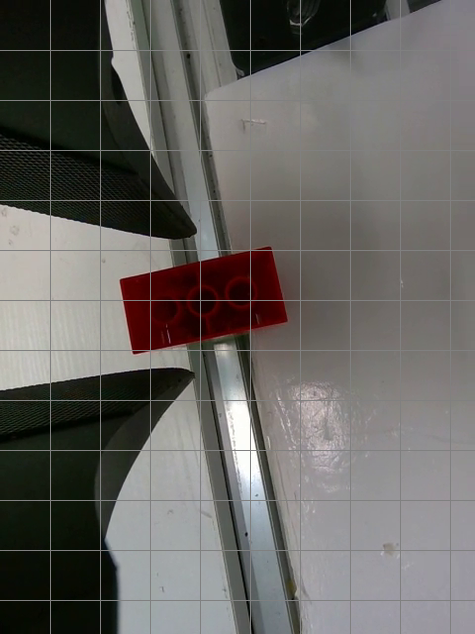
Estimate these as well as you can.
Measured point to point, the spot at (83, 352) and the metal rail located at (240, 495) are 11.2cm apart.
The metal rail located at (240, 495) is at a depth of 18.1cm.
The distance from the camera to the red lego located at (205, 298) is 15.7cm.
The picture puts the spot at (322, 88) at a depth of 17.3cm.
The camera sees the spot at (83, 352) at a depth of 21.3cm.
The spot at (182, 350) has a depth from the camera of 19.4cm.
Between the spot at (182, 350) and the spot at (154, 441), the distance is 4.9cm.
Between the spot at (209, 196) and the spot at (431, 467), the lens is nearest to the spot at (431, 467).
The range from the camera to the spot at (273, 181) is 17.8cm.
